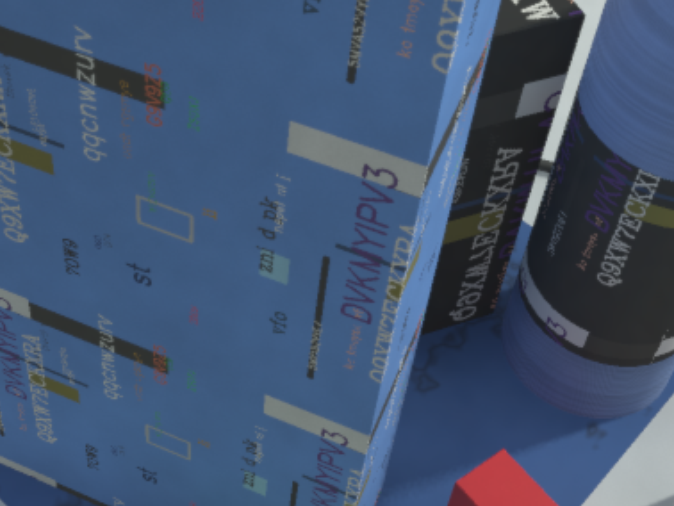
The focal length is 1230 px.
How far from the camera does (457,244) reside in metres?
0.520

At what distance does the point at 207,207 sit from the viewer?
0.331 metres

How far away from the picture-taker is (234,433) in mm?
413

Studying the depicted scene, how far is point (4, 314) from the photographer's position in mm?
415

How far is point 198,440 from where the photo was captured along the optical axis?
1.399 ft

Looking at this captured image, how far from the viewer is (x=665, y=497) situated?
52.7 cm

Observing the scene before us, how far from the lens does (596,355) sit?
514mm

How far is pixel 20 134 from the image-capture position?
1.111 ft

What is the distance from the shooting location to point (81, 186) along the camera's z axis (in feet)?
1.133
